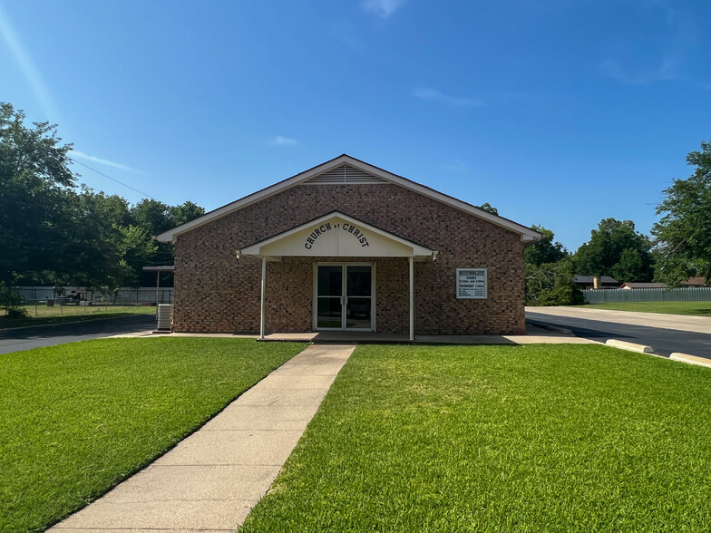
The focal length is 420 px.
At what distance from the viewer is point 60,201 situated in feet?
82.6

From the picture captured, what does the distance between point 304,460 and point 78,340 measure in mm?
13183

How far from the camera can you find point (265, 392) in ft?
22.0

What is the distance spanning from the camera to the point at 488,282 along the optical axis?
45.2 ft

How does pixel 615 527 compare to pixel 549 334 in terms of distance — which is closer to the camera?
pixel 615 527

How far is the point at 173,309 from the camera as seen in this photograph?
1462 centimetres

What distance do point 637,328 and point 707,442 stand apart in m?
17.0

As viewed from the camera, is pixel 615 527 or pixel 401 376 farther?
pixel 401 376

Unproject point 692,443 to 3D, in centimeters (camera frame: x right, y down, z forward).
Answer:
(344, 181, 434)

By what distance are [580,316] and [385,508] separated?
29233 mm

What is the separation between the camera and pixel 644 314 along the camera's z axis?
29.5m

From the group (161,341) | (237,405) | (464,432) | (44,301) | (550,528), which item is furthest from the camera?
(44,301)

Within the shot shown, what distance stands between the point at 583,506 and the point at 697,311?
124 feet

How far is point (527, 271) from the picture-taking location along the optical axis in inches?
2197

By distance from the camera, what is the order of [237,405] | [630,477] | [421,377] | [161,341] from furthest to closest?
[161,341]
[421,377]
[237,405]
[630,477]

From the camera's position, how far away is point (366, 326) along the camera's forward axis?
46.5 feet

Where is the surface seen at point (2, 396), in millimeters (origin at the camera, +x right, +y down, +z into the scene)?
(-5173, 1906, 6223)

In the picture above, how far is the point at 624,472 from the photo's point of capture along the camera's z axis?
364 cm

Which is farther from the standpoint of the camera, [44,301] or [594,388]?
[44,301]

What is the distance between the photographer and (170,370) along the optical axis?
8078 mm

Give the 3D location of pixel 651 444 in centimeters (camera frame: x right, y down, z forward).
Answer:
(299, 180, 429)

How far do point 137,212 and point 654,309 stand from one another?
2744 inches

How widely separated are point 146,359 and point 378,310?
23.5 feet
